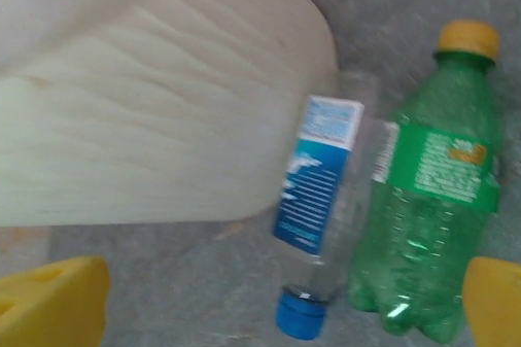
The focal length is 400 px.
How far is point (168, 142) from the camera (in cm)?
20.4
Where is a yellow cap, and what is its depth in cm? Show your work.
Pixel: (471, 36)
Endpoints: (441, 33), (499, 43)
Size in the image = √((499 − 441)² + (43 − 33)²) = 59 px
Real size ≈ 3.0 cm
Distance = focal length × real size ÷ size in the image = 400 × 3.0 ÷ 59 = 20.3 cm
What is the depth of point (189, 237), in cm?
37.6
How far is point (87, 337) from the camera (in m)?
0.08
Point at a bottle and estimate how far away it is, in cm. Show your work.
Pixel: (437, 187)
Endpoints: (400, 334), (475, 22)
Size in the image = √((475 − 400)² + (334 − 22)²) = 321 px
Real size ≈ 16.0 cm
Distance = focal length × real size ÷ size in the image = 400 × 16.0 ÷ 321 = 19.9 cm
